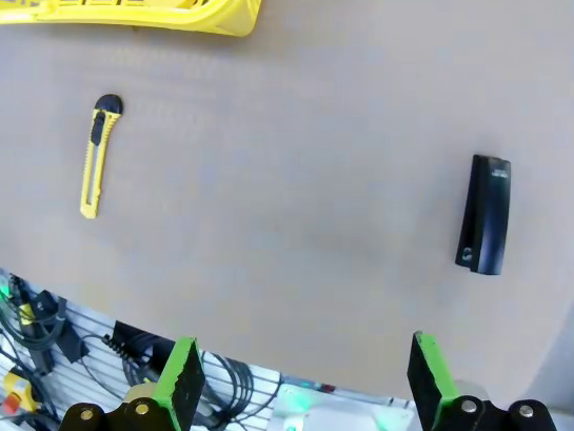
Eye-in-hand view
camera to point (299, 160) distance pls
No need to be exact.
From the lens, point (299, 160) is about 38cm away.
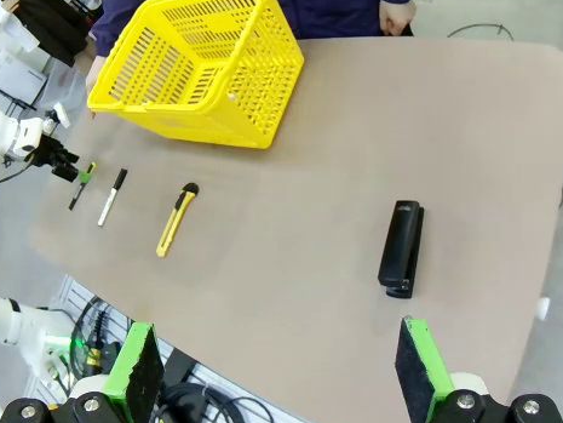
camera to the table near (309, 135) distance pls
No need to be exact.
From the lens, the table near (309, 135) is about 70cm away.
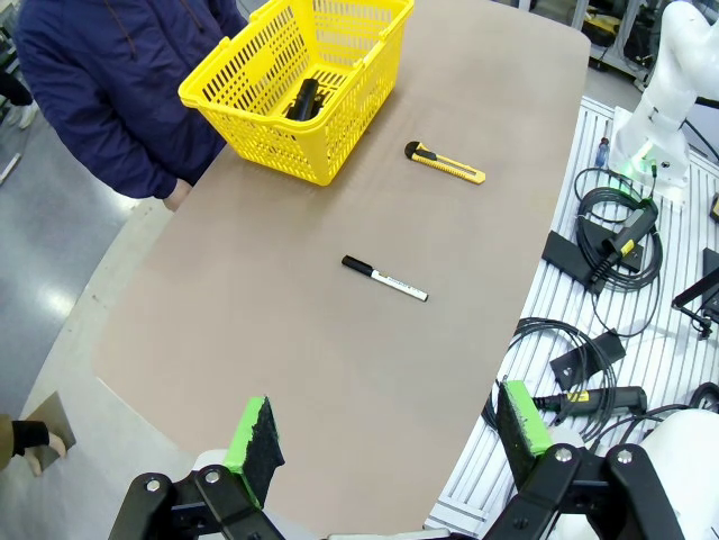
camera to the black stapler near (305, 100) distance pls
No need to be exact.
From the lens, the black stapler near (305, 100) is about 68cm away.
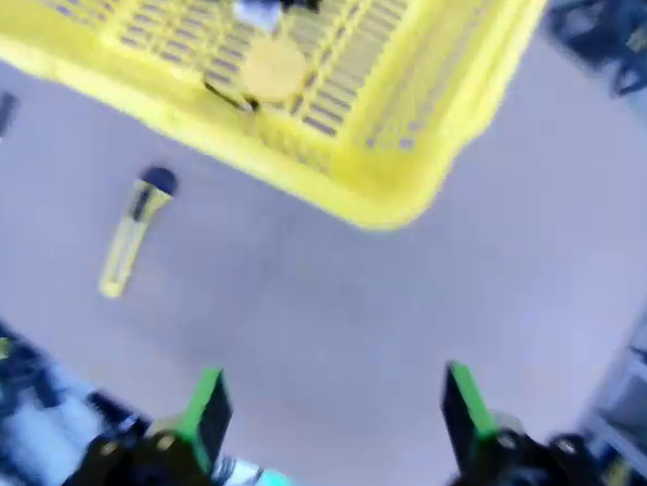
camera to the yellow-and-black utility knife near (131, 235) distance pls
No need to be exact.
From the lens, the yellow-and-black utility knife near (131, 235) is about 36cm away.
